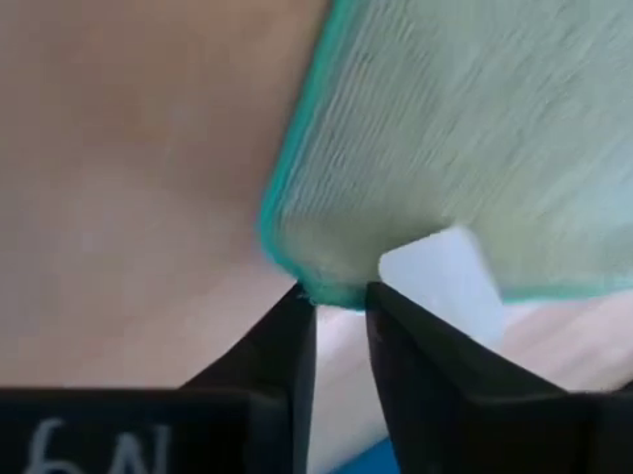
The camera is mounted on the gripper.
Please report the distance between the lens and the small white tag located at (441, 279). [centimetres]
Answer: approx. 14.9 cm
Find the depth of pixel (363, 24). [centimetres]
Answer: approx. 8.5 cm
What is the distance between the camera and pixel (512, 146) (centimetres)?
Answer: approx. 12.9 cm
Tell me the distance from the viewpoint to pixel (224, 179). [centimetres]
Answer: approx. 9.5 cm
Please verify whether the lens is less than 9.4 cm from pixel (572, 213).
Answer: no
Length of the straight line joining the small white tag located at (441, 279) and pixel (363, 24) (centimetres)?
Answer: approx. 9.2 cm
